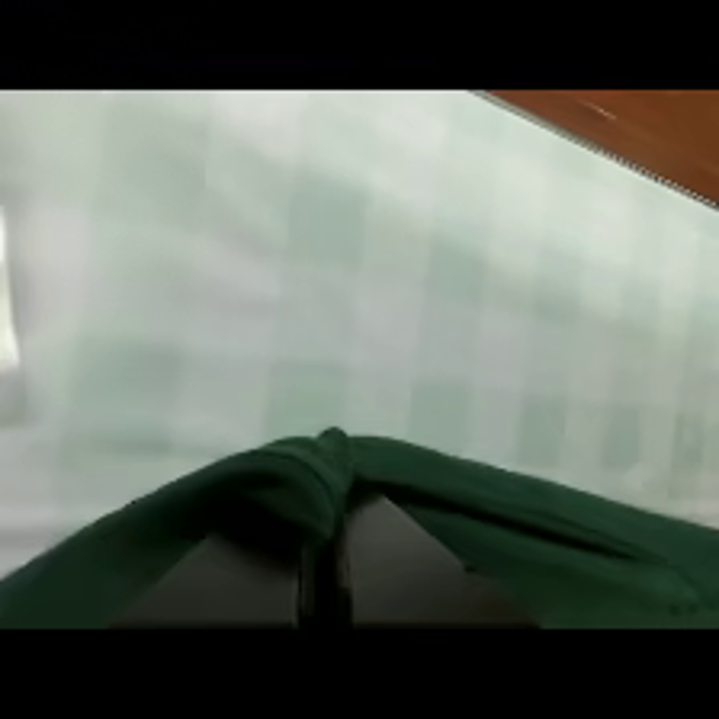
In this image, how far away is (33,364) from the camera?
262 mm

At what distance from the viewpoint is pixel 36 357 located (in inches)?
10.33
